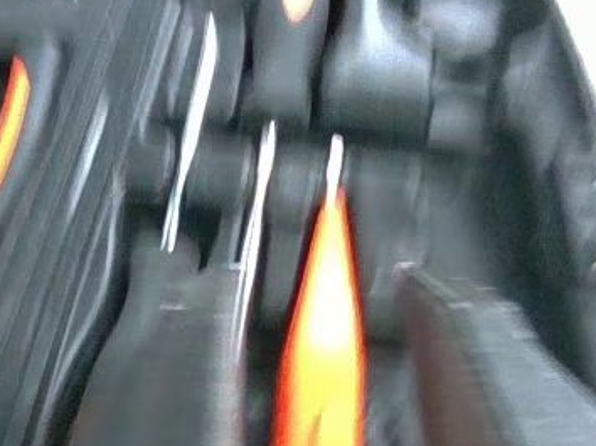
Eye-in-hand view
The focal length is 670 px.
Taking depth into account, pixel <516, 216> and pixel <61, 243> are 0.120 m apart.
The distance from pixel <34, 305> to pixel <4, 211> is 0.029 m.
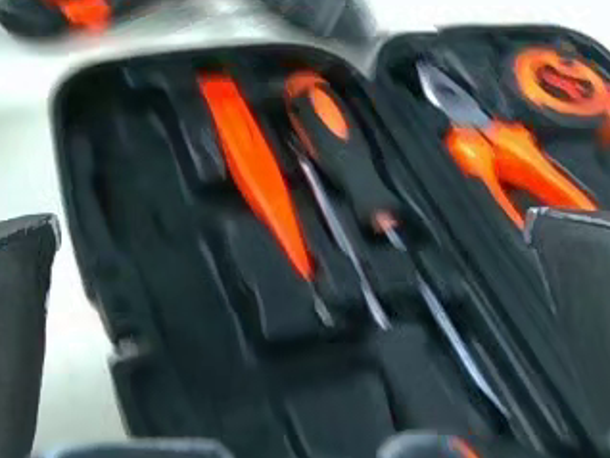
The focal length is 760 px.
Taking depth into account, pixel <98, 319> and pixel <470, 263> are 0.135 m apart.
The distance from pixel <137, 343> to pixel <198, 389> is 0.024 m.
